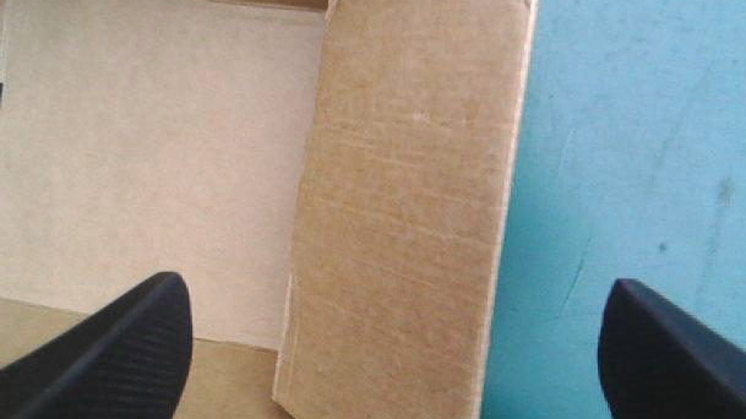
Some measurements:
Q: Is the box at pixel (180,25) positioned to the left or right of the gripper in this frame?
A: Left.
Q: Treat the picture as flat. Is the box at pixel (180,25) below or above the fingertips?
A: Above.
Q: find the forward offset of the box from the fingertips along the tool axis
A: 8.5 inches.
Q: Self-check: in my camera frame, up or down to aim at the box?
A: Up.
